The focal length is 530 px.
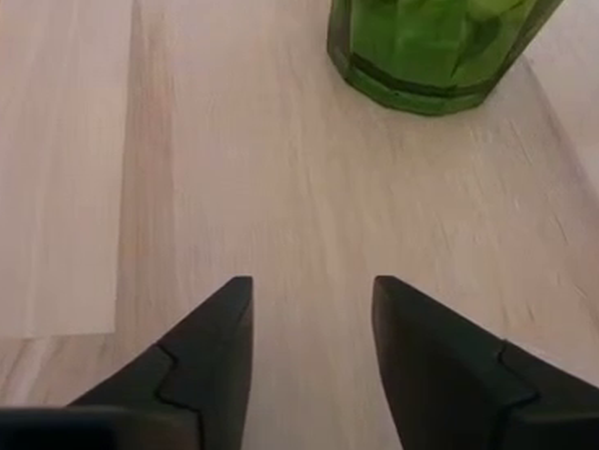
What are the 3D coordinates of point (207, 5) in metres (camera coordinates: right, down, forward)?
(-0.033, -0.079, 0.186)

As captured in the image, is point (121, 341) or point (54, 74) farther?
point (54, 74)

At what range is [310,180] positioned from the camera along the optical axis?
0.151 metres

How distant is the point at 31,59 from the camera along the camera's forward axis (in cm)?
16.3

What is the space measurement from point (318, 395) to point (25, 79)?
0.420ft

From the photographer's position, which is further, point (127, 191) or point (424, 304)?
point (127, 191)

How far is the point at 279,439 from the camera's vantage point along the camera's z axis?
115 millimetres

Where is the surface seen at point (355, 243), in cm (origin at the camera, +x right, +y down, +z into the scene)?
(1.5, 0.5, 14.2)

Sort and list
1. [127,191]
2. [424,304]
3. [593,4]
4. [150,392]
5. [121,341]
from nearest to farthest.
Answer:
[150,392], [424,304], [121,341], [127,191], [593,4]

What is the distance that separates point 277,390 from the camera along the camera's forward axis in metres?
0.120

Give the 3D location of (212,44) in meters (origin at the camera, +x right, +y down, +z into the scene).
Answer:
(-0.030, -0.061, 0.176)

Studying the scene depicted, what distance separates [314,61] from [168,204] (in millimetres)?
74

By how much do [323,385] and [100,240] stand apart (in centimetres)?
6.6

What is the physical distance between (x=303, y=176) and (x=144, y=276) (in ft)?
0.172

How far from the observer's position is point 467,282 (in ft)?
0.460

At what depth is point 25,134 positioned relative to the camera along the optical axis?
147 millimetres

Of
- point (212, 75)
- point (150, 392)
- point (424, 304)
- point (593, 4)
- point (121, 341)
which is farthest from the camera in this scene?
point (593, 4)

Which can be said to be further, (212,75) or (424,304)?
(212,75)

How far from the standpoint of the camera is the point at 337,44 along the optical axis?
0.171 metres

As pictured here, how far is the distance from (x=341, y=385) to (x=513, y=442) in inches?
2.56

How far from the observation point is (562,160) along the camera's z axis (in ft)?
0.548

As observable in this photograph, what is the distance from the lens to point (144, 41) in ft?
0.566

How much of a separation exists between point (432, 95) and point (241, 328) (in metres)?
0.110
